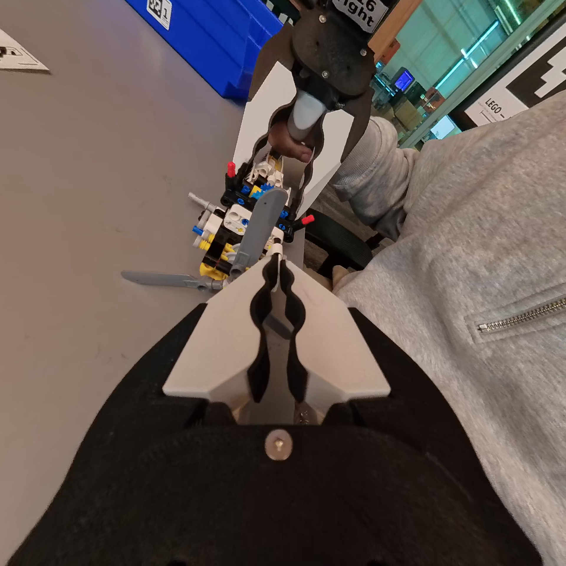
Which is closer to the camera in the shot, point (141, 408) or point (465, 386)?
point (141, 408)

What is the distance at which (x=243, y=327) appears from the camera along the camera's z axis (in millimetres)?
84

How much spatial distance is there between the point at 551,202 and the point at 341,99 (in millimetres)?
185

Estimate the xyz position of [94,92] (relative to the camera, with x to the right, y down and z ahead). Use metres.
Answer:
(-0.171, -0.173, 0.216)

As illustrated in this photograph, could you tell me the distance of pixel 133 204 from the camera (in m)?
0.177

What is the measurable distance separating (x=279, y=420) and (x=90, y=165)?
0.225 meters

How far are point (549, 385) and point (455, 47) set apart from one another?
6.478 m

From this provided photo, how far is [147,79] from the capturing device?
0.905ft

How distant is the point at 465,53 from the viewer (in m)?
4.170

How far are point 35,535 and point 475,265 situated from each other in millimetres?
271

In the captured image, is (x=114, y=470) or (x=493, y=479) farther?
(x=493, y=479)

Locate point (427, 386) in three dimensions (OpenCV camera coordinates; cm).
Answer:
(4.0, 2.9, 6.6)

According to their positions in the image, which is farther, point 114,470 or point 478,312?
point 478,312

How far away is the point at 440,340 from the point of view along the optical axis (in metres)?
0.221

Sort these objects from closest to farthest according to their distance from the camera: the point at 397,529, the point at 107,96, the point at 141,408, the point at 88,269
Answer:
1. the point at 397,529
2. the point at 141,408
3. the point at 88,269
4. the point at 107,96

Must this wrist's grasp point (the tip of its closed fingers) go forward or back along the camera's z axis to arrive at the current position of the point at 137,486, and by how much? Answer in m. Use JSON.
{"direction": "back", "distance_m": 0.108}

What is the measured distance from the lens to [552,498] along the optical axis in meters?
0.137

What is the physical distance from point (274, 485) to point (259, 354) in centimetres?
3.4

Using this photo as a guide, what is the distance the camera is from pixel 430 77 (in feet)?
14.599

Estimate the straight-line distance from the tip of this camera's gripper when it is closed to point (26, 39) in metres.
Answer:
0.294

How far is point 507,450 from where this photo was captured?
0.158 metres

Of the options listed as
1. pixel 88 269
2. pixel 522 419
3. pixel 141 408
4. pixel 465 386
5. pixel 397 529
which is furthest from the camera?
pixel 465 386

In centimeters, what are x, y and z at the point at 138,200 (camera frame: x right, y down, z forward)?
(-11.1, -6.3, 18.2)

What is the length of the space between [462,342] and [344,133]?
202 mm

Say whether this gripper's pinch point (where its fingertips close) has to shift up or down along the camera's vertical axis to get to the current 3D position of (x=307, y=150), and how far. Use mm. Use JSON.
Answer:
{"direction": "up", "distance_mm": 123}

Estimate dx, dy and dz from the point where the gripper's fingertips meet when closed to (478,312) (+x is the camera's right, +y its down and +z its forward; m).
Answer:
(0.162, 0.038, 0.044)

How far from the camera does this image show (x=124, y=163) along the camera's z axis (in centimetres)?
19.3
